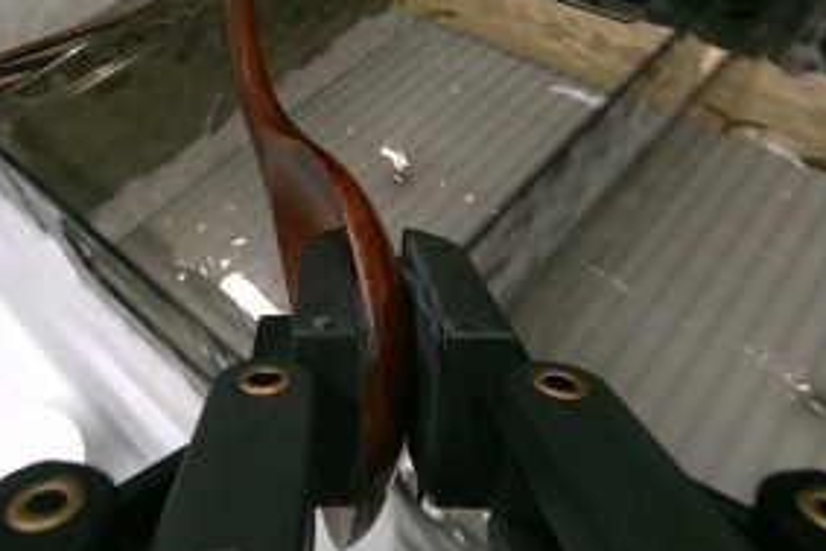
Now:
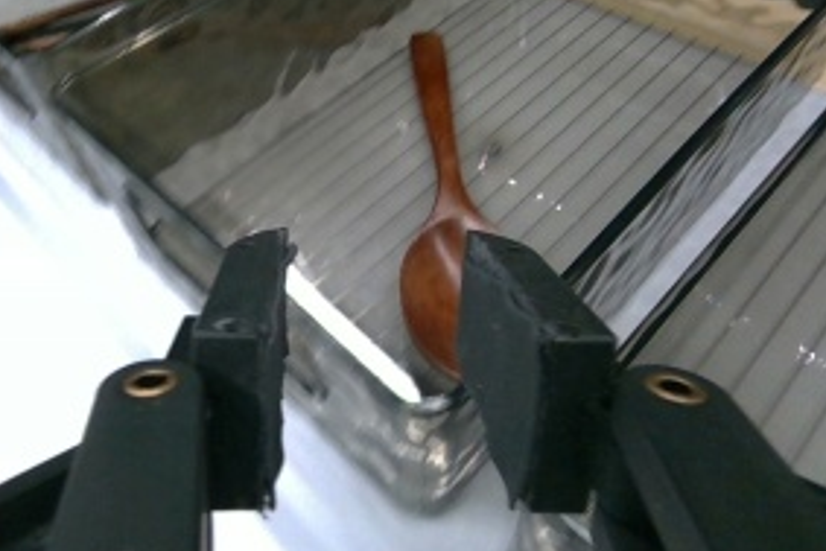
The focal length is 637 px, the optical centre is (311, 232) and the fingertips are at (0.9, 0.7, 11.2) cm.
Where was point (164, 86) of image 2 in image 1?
[101, 127]
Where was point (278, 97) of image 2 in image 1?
[209, 134]
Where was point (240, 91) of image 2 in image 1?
[172, 130]
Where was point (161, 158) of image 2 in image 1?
[99, 194]
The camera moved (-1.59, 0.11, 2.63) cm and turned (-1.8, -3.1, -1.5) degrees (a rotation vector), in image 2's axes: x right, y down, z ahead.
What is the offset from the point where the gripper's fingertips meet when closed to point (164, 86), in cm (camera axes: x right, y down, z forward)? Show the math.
Same point in image 1: (101, 127)
Lens distortion: small, but the shift is too small to rely on once the turn is undone
Depth by eye ≈ 22.4 cm
Right of the camera = (x − centre x) × depth / focal length = (164 − 311) × 22.4 / 637 = -5.2 cm
Down from the camera = (y − centre y) × depth / focal length = (86 − 232) × 22.4 / 637 = -5.1 cm
From the fingertips = (right, down, depth) − fingertips = (-5.2, -5.1, 22.4) − (0.9, 0.7, 11.2) = (-6.1, -5.8, 11.2) cm
Between the fingers? no
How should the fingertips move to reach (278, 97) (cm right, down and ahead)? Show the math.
Same point in image 1: (209, 134)
Lens distortion: small
Without the rotation = (209, 134) rotated by (1.8, 3.1, 1.5) degrees = (246, 112)
Shift in x = 246 − 278 = -32 px
Pixels from centre = 246 − 311 = -65 px
Depth = (focal length × move right − pixels from centre × move ahead) / shift = (637 × (-1.59) − (-65) × 2.63) / (-32) = (-1012.83 − (-170.95)) / (-32) = -841.88 / (-32) = 26.3 cm
Right of the camera = (x − centre x) × depth / focal length = (278 − 311) × 26.3 / 637 = -1.4 cm
Down from the camera = (y − centre y) × depth / focal length = (97 − 232) × 26.3 / 637 = -5.6 cm
From the fingertips = (right, down, depth) − fingertips = (-1.4, -5.6, 26.3) − (0.9, 0.7, 11.2) = (-2.3, -6.3, 15.1) cm
Between the fingers? no
